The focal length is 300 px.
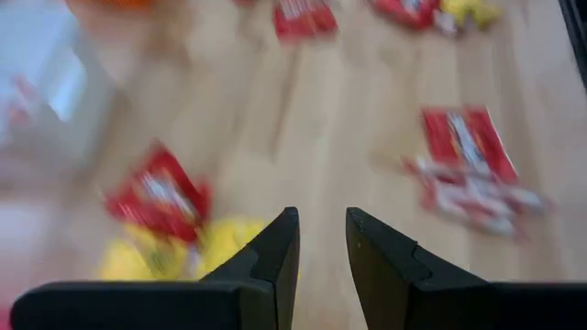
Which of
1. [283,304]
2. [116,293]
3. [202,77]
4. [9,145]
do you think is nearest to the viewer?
[116,293]

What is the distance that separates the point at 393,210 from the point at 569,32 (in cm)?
33.9

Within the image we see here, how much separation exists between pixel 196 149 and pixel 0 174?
0.529ft

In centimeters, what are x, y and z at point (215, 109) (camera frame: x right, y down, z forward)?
(-8.2, -6.0, 30.5)

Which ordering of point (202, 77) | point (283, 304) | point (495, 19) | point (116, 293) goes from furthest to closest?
point (495, 19), point (202, 77), point (283, 304), point (116, 293)

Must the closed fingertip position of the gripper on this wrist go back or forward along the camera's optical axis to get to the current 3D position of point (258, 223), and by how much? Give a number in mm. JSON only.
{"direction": "forward", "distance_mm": 145}

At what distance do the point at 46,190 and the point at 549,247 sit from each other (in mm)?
444

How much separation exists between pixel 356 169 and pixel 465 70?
185mm

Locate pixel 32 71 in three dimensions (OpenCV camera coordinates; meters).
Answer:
(-0.202, -0.074, 0.225)

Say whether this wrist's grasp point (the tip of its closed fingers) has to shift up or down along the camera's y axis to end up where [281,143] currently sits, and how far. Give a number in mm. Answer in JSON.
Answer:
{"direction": "up", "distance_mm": 43}

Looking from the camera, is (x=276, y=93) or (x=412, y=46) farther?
(x=412, y=46)

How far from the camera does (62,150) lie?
0.24 m

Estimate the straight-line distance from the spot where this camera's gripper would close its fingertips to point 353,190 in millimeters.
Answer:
166

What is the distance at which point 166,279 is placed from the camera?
220mm

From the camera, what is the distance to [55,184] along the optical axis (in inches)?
10.50

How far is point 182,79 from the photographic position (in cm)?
32.2

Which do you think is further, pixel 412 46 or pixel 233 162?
pixel 412 46

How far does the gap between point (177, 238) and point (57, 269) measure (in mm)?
102

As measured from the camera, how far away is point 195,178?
27.3 cm

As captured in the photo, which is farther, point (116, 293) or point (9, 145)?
point (9, 145)

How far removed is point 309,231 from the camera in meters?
0.25

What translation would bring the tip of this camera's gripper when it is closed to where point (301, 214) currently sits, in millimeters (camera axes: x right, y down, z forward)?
(-6, 22, 150)

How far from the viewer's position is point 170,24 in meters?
0.36

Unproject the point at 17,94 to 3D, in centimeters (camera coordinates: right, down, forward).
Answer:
(-20.3, -5.3, 21.5)

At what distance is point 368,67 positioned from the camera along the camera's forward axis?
0.33m

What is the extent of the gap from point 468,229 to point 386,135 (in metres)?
0.11

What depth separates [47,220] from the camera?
253 mm
